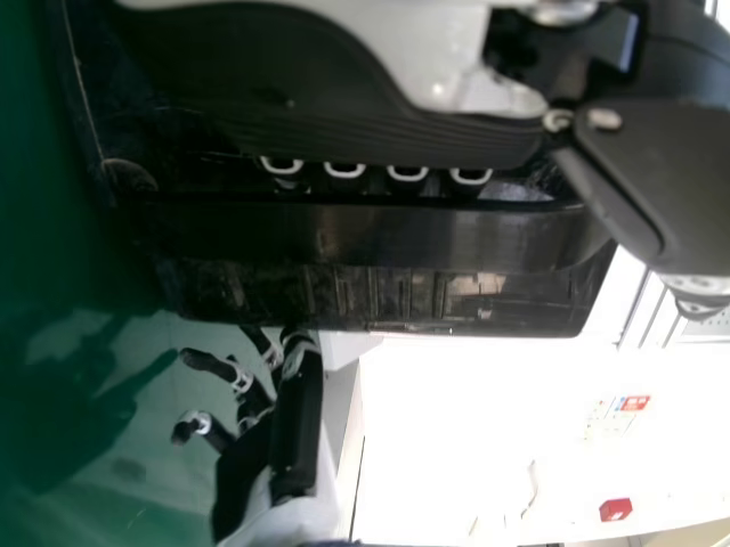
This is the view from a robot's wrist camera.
The depth of the surface at (43, 141) is 14.7cm.
The distance of the surface at (51, 100) from the surface at (82, 186) is about 4.1cm.
The surface at (51, 176) and the surface at (51, 252) sit about 3.2cm from each other.
The surface at (82, 186) is at a depth of 17.2cm.
In this image, the depth of the surface at (51, 176) is roughly 15.4cm.
The z-distance from the camera to the surface at (55, 229) is 15.9cm.
The surface at (51, 252) appears at a camera distance of 15.9cm.
Of the surface at (51, 100) and the surface at (113, 220), the more remote from the camera is the surface at (113, 220).
